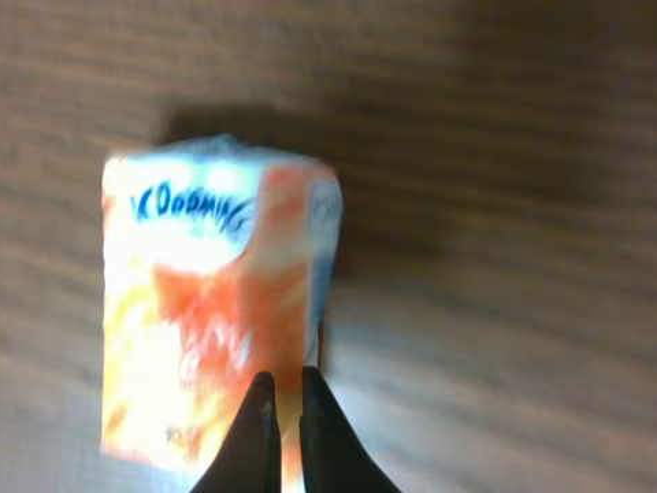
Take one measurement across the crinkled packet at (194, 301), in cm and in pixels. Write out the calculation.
Real size ~ 5.0 cm
Endpoints: (106, 292), (320, 316)
Size in pixels = sqrt((320 - 106)**2 + (316 - 292)**2) = 215 px
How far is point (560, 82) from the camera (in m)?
0.107
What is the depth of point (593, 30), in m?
0.105
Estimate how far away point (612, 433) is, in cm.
11.6
